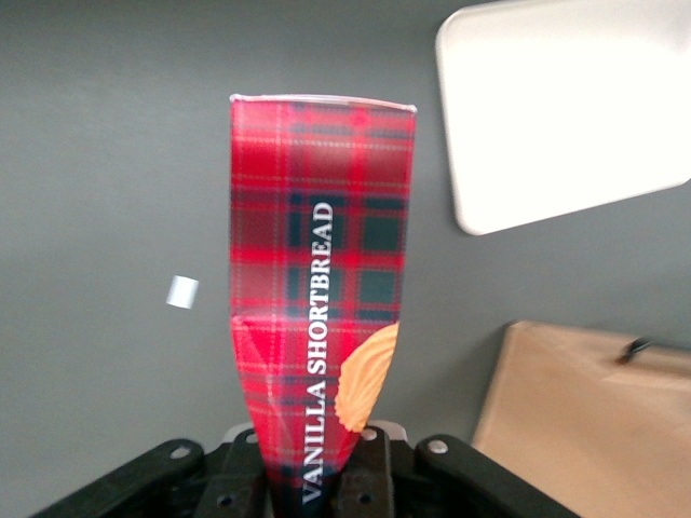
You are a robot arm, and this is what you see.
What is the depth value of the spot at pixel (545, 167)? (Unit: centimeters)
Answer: 55.0 centimeters
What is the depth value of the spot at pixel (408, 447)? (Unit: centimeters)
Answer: 11.9 centimeters
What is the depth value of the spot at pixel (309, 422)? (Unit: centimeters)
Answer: 10.1 centimeters
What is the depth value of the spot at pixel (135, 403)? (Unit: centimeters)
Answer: 52.4 centimeters
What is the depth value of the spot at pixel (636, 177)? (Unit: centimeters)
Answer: 58.4 centimeters
